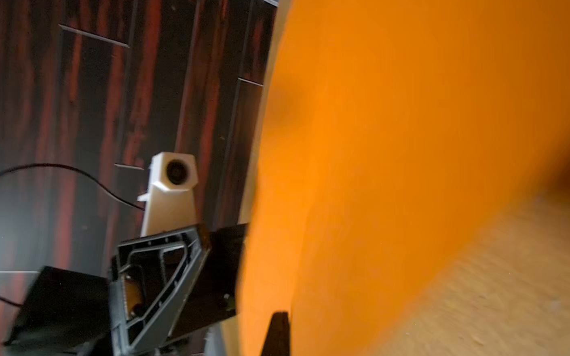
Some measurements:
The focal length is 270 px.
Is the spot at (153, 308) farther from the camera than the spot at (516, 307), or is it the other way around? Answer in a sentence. Between the spot at (153, 308) and the spot at (516, 307), the one lying at greater depth is the spot at (153, 308).
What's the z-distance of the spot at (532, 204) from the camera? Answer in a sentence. The estimated depth of the spot at (532, 204) from the camera is 0.125 m.
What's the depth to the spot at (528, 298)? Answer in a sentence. Measured from the camera, the spot at (528, 298) is 0.123 m away.
